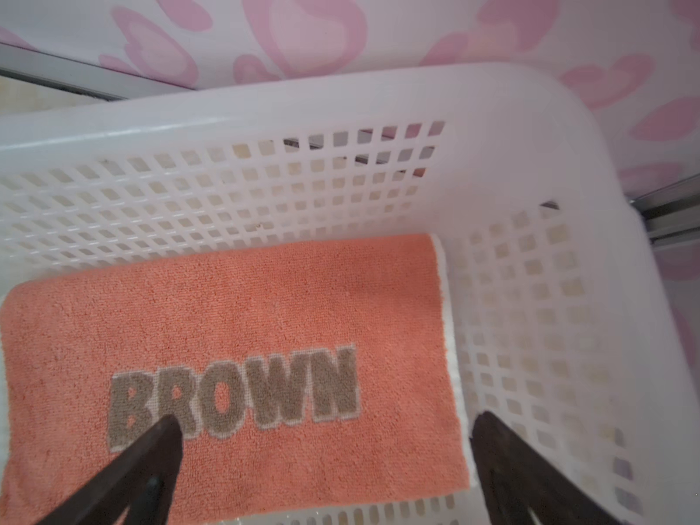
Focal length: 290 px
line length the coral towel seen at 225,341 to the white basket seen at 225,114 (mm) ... 119
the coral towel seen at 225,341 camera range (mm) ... 170
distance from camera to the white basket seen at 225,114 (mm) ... 106
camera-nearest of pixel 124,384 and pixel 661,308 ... pixel 661,308
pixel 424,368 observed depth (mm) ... 178
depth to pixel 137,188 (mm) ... 128
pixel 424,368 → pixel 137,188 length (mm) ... 175
